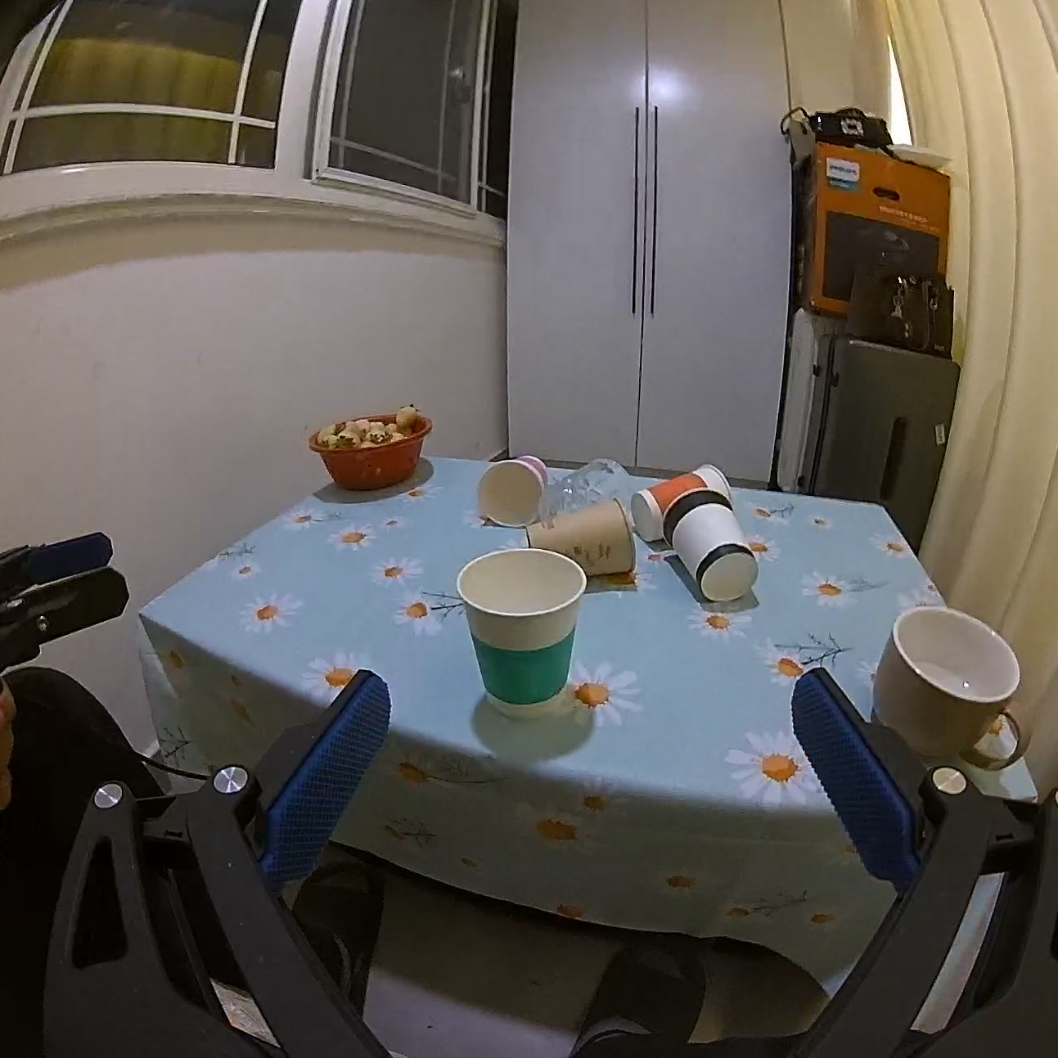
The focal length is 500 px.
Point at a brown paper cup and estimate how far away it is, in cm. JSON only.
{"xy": [595, 535], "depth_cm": 43.6}
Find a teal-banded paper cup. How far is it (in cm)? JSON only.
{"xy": [522, 594], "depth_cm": 31.8}
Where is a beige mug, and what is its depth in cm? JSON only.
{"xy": [931, 653], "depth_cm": 30.3}
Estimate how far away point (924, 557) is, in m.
1.178
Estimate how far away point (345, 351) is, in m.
1.007
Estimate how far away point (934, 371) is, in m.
1.012
